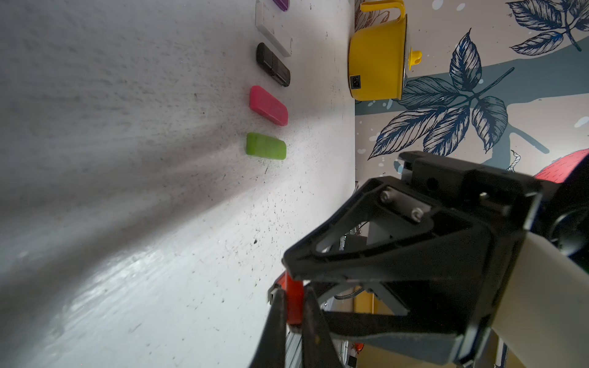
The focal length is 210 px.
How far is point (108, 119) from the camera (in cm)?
8.9
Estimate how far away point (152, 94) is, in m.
0.105
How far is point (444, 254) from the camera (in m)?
0.084
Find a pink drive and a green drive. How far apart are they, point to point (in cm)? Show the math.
Pink drive: at (269, 105), depth ≈ 18.8 cm
Green drive: at (266, 145), depth ≈ 18.8 cm
Gap in the image plane ≈ 3.4 cm
Depth gap = 18.8 − 18.8 = 0.0 cm
Distance = √(gap in the image plane² + depth gap²) = √(3.4² + 0.0²) = 3.4 cm
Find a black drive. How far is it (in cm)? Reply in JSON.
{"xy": [273, 65], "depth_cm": 19.2}
